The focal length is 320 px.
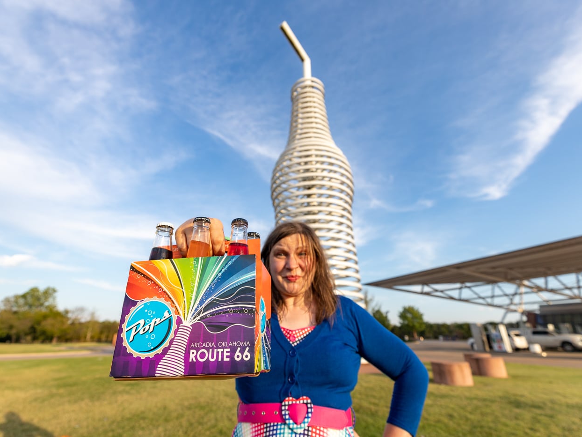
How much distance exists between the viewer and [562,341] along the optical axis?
62.4ft

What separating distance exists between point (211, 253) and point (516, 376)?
1030 centimetres

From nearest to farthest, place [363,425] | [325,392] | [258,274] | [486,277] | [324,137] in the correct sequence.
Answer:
[258,274]
[325,392]
[363,425]
[324,137]
[486,277]

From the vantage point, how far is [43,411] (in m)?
5.10

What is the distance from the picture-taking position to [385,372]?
1.50 meters

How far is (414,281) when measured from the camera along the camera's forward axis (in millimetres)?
20440

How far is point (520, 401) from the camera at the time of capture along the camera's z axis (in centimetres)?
555

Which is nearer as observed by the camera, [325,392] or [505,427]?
[325,392]

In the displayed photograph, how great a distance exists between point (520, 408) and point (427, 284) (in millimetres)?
17664

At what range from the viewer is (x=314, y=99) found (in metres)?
15.1

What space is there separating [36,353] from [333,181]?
2288cm

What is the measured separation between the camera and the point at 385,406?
5.02m

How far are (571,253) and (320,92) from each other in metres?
13.1

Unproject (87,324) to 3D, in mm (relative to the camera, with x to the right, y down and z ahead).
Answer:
(-30417, 15867, 46413)

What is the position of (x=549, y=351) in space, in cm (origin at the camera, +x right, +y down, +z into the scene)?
(1550, 801, 1959)

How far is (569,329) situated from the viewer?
23494 millimetres

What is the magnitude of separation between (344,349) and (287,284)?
37 cm

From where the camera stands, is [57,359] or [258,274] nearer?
[258,274]

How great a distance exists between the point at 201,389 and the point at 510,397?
5964 mm

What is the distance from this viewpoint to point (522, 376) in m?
8.46

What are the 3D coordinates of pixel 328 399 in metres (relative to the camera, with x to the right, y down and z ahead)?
(0.15, 0.73, 1.29)

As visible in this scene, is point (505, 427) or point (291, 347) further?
point (505, 427)

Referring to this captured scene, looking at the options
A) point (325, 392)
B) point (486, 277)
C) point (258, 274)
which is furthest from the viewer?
point (486, 277)
